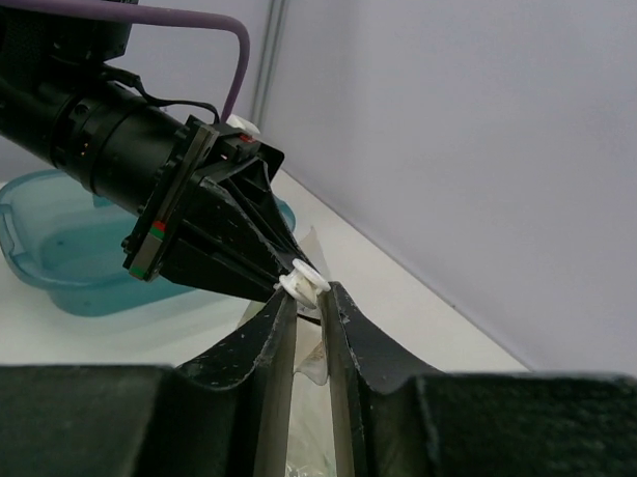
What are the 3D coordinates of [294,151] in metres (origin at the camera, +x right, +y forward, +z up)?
(-0.056, 0.933, 0.198)

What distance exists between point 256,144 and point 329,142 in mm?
612

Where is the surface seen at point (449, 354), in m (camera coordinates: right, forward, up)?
(0.194, 0.599, -0.171)

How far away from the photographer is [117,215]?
0.635 m

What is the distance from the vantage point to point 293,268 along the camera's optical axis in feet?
0.623

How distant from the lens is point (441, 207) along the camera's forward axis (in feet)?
2.278

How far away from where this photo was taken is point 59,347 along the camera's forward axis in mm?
442

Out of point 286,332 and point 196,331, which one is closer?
point 286,332

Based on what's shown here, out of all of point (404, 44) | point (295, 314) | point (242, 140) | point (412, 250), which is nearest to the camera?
point (295, 314)

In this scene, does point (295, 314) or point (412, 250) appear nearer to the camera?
point (295, 314)

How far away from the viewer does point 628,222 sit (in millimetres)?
507

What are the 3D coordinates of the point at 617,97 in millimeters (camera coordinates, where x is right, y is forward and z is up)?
(363, 486, 171)

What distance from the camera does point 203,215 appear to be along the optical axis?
0.585 feet

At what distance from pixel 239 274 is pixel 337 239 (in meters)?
0.592

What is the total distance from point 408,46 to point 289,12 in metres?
0.311

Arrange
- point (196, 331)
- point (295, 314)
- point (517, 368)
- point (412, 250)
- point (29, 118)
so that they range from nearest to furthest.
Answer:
point (295, 314) → point (29, 118) → point (196, 331) → point (517, 368) → point (412, 250)

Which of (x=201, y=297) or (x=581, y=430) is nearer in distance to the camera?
(x=581, y=430)

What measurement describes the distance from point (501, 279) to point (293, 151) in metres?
0.525

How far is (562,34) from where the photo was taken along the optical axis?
0.512 m

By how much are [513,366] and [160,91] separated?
0.804 metres

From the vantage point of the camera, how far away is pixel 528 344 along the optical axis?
0.636 metres

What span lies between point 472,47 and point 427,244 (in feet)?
1.064

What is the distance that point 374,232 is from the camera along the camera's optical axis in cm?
81.4
